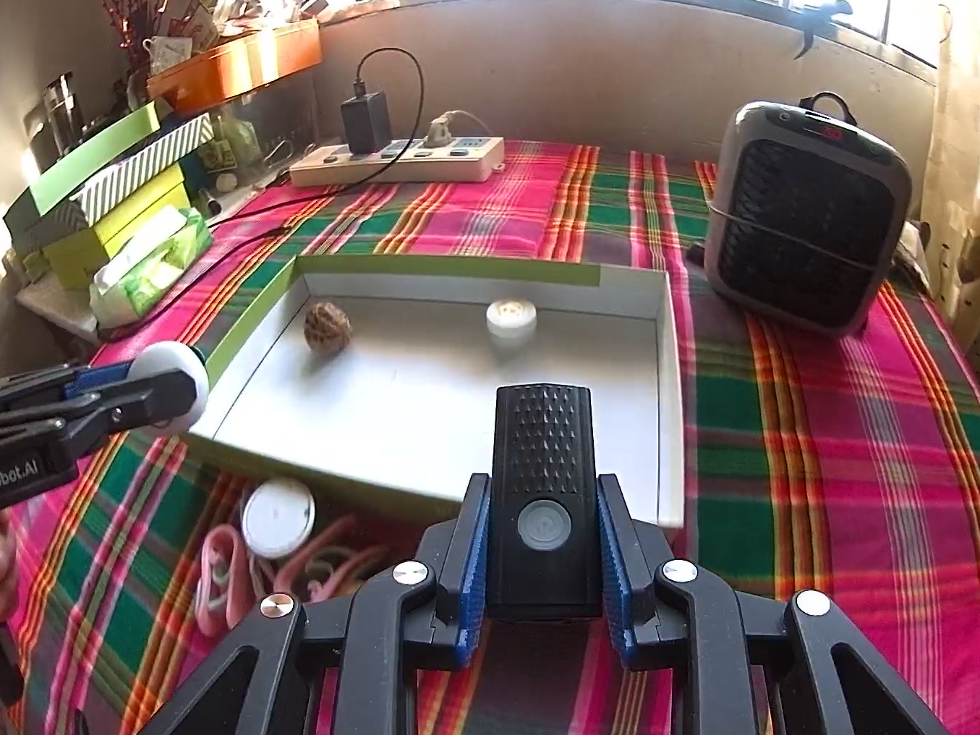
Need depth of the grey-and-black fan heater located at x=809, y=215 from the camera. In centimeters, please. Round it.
20 centimeters
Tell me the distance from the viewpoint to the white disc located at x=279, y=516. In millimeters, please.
145 millimeters
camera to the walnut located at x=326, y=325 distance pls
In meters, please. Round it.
0.23 meters
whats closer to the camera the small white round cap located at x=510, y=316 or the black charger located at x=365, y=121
the small white round cap
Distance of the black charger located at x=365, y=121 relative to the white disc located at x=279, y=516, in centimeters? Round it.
42 centimeters
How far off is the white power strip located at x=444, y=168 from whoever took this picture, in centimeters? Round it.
40 centimeters
